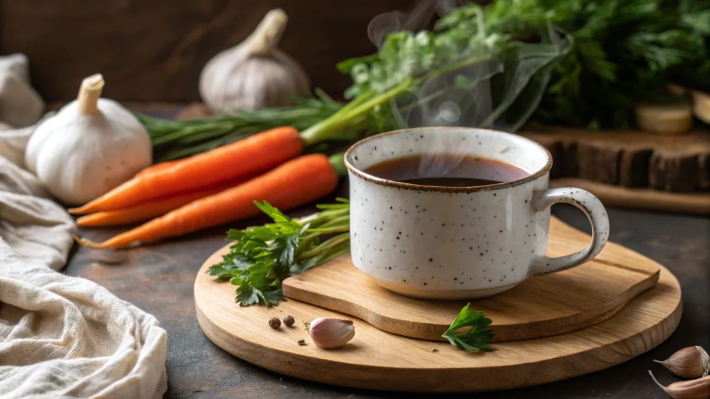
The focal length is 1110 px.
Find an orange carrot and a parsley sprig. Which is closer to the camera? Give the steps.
Orange carrot: at (238, 201), depth ≈ 71.9 cm
Parsley sprig: at (283, 250), depth ≈ 57.7 cm
Depths: 57.7 < 71.9
Closer to the camera: parsley sprig
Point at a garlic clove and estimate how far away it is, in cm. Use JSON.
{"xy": [331, 332], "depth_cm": 50.8}
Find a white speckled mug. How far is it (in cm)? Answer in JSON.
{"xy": [458, 217], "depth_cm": 51.0}
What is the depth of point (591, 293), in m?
0.543
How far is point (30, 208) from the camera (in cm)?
68.4
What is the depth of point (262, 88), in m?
0.907
